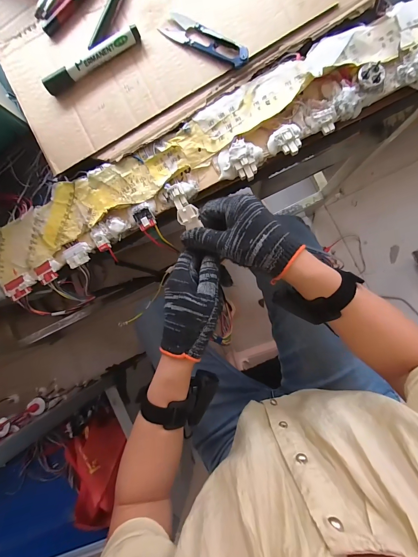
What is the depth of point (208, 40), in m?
0.317
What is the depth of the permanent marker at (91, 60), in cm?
33.5
